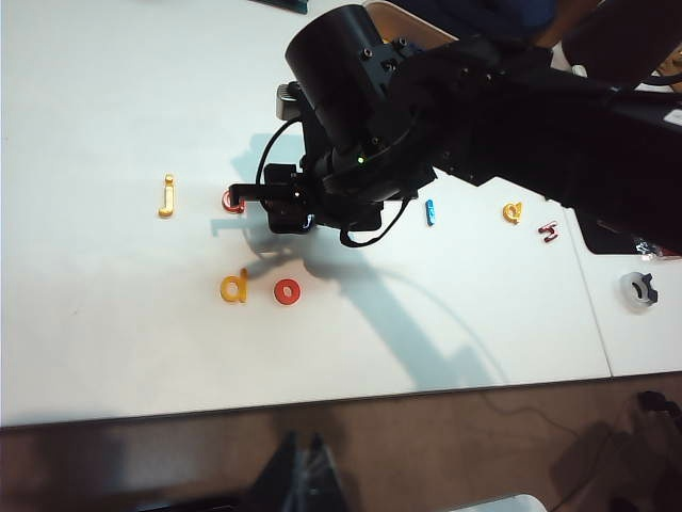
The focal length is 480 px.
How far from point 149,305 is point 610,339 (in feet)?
1.754

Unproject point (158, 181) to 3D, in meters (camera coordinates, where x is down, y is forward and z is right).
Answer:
(-0.071, 0.456, -0.180)

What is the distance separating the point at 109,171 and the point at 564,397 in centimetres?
142.8

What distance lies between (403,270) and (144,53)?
1.151 feet

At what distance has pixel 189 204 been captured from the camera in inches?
18.07

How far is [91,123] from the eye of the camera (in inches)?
17.82

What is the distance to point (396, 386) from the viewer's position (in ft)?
1.555

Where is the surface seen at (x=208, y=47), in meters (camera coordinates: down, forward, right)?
(-0.230, 0.534, -0.156)

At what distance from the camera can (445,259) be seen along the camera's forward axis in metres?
0.553

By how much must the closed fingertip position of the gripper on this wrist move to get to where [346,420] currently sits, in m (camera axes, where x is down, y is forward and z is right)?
(0.361, 1.089, 0.001)

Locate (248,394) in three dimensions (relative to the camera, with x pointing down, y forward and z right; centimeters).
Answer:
(11.8, 41.8, -8.7)

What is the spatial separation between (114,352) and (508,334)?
1.318 ft

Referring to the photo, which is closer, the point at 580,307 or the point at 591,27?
the point at 580,307

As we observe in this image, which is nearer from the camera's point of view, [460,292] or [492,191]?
[460,292]

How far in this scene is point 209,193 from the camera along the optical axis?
1.546 ft

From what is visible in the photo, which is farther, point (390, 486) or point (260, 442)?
point (390, 486)

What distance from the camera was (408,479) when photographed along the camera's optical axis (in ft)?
3.934

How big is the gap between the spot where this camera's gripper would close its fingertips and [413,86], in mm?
192

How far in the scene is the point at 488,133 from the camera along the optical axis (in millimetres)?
223

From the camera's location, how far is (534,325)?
0.568 metres

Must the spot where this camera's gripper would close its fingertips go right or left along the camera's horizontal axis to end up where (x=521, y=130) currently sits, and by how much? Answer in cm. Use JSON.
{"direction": "right", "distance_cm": 8.4}

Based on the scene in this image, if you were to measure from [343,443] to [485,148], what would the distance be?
106.1 centimetres

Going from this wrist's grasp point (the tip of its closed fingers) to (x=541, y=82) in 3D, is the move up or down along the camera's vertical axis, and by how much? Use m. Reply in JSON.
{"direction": "up", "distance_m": 0.114}

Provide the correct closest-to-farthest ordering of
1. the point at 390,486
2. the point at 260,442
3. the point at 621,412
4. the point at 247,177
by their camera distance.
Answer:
the point at 247,177
the point at 260,442
the point at 390,486
the point at 621,412

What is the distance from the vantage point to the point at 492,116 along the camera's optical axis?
0.219 m

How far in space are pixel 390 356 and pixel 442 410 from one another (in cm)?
90.1

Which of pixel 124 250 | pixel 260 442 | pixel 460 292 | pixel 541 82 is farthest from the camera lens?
pixel 260 442
